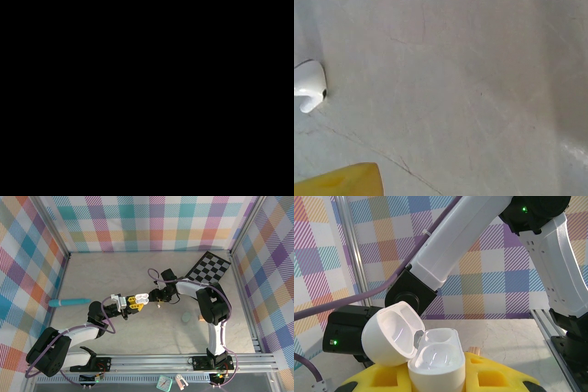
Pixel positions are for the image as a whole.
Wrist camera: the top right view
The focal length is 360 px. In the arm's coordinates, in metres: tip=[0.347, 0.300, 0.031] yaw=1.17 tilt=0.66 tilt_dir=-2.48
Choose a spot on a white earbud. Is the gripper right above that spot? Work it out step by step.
White earbud: pixel (301, 84)
Going straight down, the gripper lands at: (531, 154)
Offset right in the picture ≈ -0.111 m
Offset up in the picture ≈ 0.008 m
Picture right, in the arm's axes = (cos(yaw), sin(yaw)) = (cos(1.17), sin(1.17)) = (0.390, 0.921)
Picture up, in the arm's axes = (-sin(yaw), cos(yaw)) = (-0.921, 0.390)
Move = offset right × picture right + offset up × picture up = -0.111 × (0.390, 0.921) + 0.008 × (-0.921, 0.390) = (-0.051, -0.099) m
Goal = tip + move = (0.347, 0.300) + (-0.051, -0.099) = (0.296, 0.201) m
Distance to move = √((-0.051)² + (-0.099)²) = 0.111 m
Lined up (within 0.02 m)? 0.111 ≥ 0.02, so no
